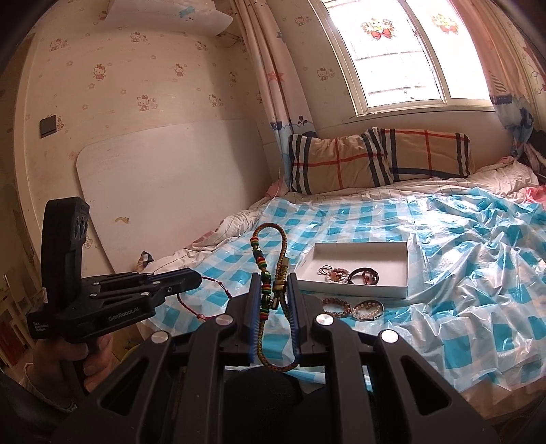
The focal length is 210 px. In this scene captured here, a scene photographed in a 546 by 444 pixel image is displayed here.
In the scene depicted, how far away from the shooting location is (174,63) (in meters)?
0.880

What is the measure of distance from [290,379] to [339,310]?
19.8 centimetres

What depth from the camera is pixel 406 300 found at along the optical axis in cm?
35.9

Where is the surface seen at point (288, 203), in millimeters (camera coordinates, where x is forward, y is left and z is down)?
(1132, -77, -137)

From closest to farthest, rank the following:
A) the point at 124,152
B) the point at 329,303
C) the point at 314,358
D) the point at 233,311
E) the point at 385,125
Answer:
the point at 314,358 < the point at 233,311 < the point at 329,303 < the point at 124,152 < the point at 385,125

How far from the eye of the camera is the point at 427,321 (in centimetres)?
27.2

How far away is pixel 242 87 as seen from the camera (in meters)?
1.415

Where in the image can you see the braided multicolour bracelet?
[270,260]

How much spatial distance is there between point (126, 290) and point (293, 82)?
59.18 inches

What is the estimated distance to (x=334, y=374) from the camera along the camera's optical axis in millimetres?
51

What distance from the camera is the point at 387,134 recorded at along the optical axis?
3.377ft

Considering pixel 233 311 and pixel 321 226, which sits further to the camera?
pixel 321 226

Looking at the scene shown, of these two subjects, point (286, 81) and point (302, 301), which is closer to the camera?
point (302, 301)

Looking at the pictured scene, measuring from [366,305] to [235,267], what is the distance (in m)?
0.429

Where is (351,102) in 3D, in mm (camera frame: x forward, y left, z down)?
(1142, -515, -838)

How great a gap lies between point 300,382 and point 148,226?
87.1 cm

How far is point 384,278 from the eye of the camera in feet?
1.494

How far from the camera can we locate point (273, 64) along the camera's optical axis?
112.5 cm
